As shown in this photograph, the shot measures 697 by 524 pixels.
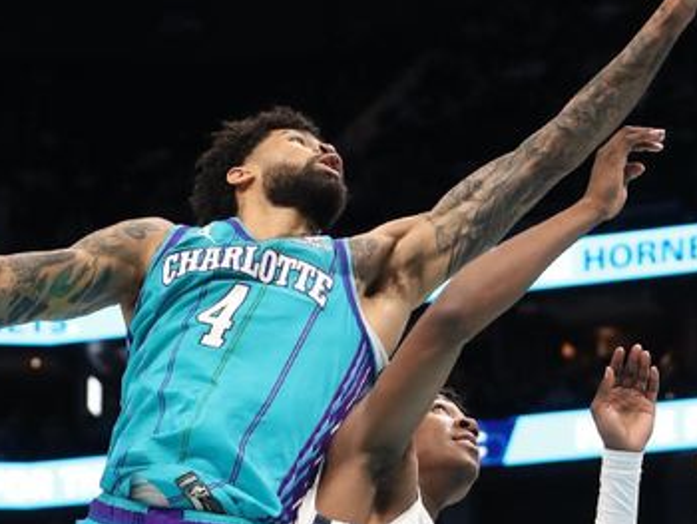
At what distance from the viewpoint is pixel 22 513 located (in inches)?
1125

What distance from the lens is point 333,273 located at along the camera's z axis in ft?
15.5

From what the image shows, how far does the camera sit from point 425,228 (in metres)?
4.84

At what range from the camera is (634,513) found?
5359 millimetres

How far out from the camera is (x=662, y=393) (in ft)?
82.3

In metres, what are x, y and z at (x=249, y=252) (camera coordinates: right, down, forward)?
(-0.19, -0.02, 4.73)

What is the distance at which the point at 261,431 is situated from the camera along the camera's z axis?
4469 millimetres

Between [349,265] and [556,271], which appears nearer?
[349,265]

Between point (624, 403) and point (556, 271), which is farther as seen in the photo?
point (556, 271)

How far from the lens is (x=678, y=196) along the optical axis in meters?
26.5

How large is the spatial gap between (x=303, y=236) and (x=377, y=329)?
0.91ft

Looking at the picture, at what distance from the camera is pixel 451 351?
437cm

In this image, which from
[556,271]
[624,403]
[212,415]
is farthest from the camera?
[556,271]

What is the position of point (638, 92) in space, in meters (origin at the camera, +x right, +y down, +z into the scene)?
(0.56, -0.33, 4.68)

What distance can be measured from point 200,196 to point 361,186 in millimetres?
24096

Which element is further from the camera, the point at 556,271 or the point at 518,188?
the point at 556,271

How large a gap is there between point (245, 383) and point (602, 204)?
2.44 ft

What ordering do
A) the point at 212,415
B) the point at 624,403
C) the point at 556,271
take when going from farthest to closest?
the point at 556,271
the point at 624,403
the point at 212,415

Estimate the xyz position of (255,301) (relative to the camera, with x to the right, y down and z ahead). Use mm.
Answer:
(-179, 77, 4642)

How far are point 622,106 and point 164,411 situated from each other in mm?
1078

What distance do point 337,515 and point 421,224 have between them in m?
0.63

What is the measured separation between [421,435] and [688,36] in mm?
24216

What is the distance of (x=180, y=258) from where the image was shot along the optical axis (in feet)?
15.7
